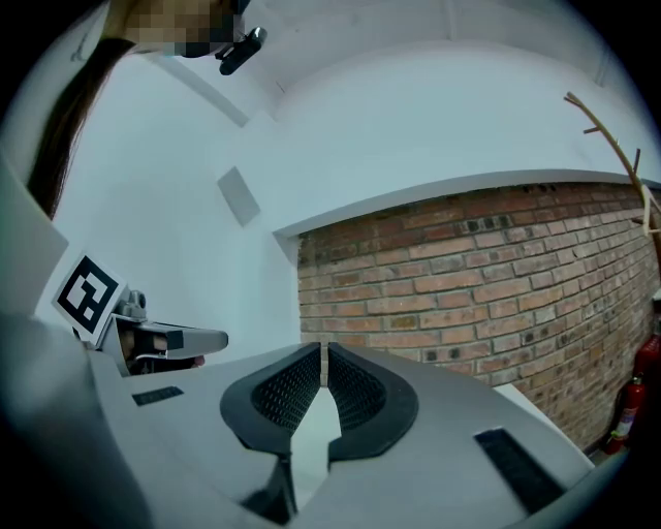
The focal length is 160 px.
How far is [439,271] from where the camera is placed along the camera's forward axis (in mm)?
450

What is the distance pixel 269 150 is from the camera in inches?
26.99

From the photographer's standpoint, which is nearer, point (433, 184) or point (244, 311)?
point (433, 184)

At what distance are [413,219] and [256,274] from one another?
608 mm

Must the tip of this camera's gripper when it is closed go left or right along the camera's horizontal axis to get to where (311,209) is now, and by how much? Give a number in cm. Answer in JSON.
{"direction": "left", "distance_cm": 5.8}

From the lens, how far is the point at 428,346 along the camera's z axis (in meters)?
0.42

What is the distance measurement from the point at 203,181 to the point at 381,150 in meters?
0.71

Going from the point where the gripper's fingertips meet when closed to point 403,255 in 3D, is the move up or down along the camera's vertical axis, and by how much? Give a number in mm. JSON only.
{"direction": "up", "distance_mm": 84}

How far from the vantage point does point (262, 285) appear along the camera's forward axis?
0.55 metres

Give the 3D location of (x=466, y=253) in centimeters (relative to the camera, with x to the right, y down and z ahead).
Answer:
(44.9, -3.6, 41.6)

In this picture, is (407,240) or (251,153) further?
(251,153)

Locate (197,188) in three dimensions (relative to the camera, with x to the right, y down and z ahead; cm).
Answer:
(-53.2, -30.7, 48.3)

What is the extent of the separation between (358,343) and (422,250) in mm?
395

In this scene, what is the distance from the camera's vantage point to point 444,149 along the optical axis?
13.96 inches

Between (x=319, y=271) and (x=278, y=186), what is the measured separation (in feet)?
1.39

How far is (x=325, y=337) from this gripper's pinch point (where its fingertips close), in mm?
526

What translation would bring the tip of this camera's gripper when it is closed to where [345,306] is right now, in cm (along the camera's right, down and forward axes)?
(6.6, 10.4, 46.5)

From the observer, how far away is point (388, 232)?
55.1 cm

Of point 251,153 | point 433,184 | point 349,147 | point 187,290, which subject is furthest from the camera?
point 251,153

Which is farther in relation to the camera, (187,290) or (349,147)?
(349,147)

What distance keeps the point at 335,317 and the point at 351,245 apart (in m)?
0.29

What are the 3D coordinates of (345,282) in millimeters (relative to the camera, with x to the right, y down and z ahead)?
(61, 69, 591)

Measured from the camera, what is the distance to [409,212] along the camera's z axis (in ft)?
1.73

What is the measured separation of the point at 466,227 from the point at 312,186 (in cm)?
57.1

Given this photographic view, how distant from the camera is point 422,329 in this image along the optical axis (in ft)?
1.44

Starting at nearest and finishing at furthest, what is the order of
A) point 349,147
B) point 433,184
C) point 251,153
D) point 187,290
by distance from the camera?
1. point 433,184
2. point 187,290
3. point 349,147
4. point 251,153

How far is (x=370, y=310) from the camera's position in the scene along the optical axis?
1.733 ft
